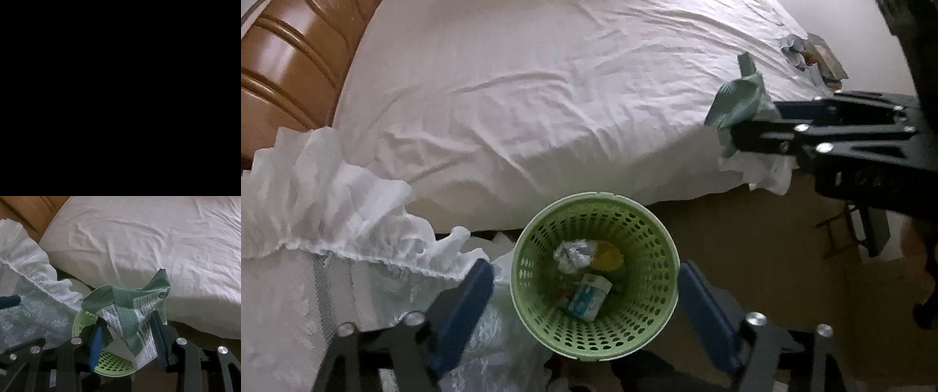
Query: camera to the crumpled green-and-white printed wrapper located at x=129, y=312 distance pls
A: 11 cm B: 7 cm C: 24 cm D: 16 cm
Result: A: 11 cm
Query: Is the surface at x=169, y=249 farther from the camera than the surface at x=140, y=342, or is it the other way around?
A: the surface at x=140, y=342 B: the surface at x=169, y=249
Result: B: the surface at x=169, y=249
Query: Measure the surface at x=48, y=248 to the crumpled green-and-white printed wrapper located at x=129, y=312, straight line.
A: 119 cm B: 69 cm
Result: B: 69 cm
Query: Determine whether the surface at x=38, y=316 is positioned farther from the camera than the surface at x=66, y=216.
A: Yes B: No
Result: B: No
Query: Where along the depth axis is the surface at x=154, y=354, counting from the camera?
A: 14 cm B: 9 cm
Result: A: 14 cm
